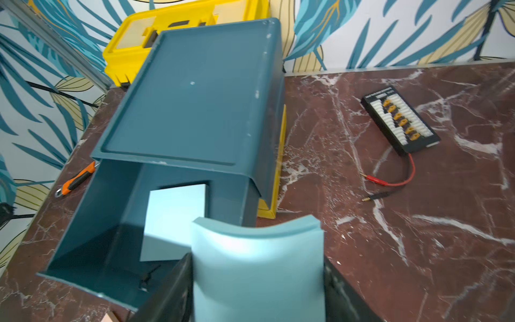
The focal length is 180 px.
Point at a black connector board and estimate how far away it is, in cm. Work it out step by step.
Location: (410, 135)
Edges: (372, 93), (421, 149)
Size in the image = sqrt((421 - 372)^2 + (149 - 93)^2) = 74 px
Actual size: about 14.1 cm
Distance from the camera = focal length * actual size / size in the image = 180 * 14.1 / 74 = 34.3 cm
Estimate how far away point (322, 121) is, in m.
0.416
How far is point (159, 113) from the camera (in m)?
0.207
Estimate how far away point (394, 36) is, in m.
0.408
